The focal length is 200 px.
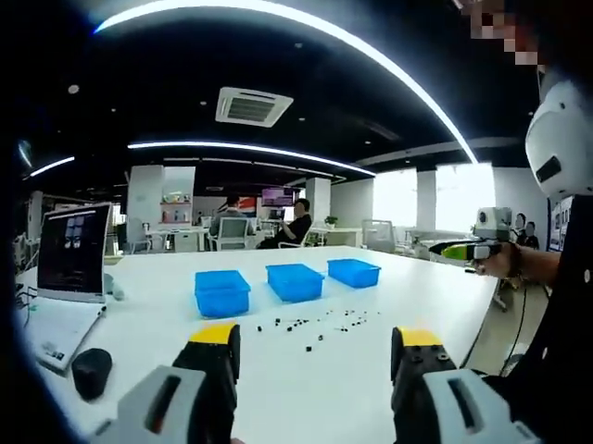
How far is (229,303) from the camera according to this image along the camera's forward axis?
1.175ft

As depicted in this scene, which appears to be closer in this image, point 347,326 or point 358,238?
point 347,326

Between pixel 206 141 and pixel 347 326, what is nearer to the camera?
pixel 347 326

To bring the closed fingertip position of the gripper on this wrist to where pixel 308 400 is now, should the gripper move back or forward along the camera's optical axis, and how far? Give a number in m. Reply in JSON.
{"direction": "forward", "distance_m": 0.040}

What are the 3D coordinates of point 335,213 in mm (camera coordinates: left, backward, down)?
(-731, -5643, -764)

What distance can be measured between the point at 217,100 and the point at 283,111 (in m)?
0.960

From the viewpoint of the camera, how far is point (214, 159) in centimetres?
425.2

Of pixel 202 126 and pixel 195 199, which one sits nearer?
pixel 202 126

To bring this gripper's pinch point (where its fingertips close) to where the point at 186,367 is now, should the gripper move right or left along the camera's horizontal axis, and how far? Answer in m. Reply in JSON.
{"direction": "left", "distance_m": 0.047}

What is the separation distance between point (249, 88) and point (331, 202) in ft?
14.177

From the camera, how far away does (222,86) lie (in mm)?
1571

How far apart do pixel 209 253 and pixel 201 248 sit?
2615 millimetres

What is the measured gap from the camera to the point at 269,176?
5.074 metres

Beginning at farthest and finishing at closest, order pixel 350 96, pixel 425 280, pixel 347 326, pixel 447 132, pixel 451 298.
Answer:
pixel 447 132, pixel 350 96, pixel 425 280, pixel 451 298, pixel 347 326

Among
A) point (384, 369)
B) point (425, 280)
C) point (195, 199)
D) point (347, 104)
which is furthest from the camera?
point (195, 199)

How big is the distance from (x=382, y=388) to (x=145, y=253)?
277.2 cm

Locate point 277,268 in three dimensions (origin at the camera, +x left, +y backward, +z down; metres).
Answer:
(0.101, -0.586, 0.090)

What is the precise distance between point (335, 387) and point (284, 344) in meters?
0.118

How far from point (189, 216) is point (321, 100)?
10.477ft

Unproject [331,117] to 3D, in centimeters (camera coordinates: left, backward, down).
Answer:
(-31.7, -259.7, -190.5)

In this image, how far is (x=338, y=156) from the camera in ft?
14.533

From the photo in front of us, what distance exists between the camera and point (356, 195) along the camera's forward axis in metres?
5.248

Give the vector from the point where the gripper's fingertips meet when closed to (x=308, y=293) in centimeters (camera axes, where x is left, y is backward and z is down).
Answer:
(0.4, -34.7, 8.4)

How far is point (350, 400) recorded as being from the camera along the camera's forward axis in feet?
0.532

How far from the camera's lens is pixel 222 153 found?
3941 millimetres

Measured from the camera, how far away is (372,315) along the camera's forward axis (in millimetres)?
378

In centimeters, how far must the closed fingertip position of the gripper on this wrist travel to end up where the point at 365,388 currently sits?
15.7
